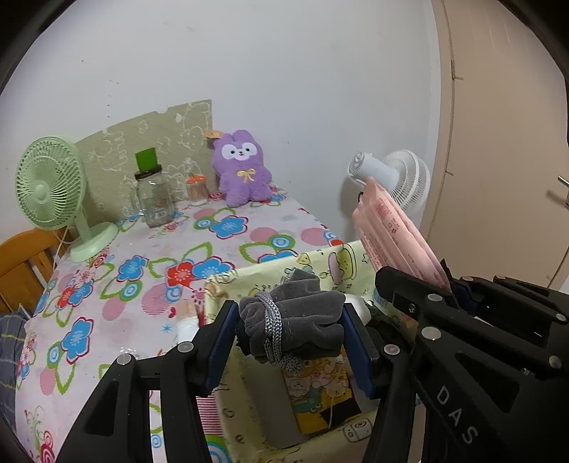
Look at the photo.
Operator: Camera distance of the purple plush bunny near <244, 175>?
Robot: 50.2 cm, roughly.
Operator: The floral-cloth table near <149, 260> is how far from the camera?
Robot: 36.0 cm or so.
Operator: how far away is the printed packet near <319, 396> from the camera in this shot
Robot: Estimated at 14.1 cm.
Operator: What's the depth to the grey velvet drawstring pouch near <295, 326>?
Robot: About 9.7 cm.
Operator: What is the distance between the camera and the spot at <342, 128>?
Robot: Estimated at 67.6 cm.
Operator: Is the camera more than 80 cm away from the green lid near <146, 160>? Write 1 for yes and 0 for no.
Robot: 0
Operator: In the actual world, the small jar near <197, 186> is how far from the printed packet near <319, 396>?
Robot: The distance is about 53.0 cm.
